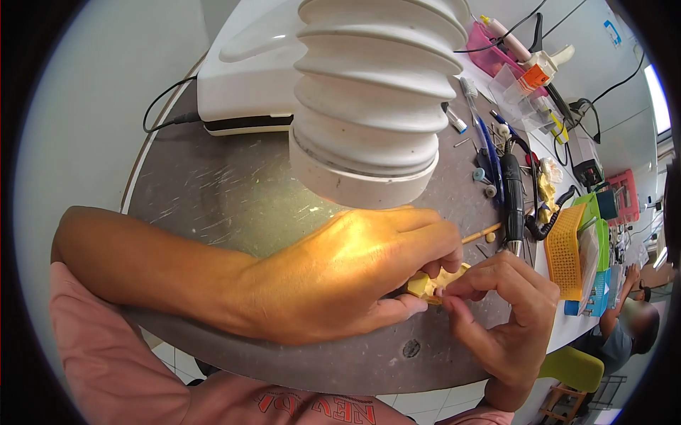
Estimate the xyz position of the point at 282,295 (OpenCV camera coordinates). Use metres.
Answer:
(-0.032, 0.041, 0.100)

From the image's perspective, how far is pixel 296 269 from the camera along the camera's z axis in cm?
10.6

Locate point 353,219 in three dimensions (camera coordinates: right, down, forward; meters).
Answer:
(0.002, 0.003, 0.108)

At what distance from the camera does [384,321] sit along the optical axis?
0.12m

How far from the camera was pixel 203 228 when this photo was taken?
0.480 feet

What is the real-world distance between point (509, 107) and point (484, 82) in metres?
0.06

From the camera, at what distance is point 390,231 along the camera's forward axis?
0.11 meters

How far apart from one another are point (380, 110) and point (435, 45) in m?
0.03

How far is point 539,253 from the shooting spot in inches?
9.01

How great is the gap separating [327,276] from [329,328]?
0.03 metres

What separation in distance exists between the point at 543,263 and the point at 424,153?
1.106 feet

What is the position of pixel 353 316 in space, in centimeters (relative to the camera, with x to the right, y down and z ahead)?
(0.3, 5.5, 10.6)

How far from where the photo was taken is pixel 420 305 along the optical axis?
0.454 ft

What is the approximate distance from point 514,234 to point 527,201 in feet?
0.32

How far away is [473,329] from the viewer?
11.8cm

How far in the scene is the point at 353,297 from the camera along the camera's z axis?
95mm

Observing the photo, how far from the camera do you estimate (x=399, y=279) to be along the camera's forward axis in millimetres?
96
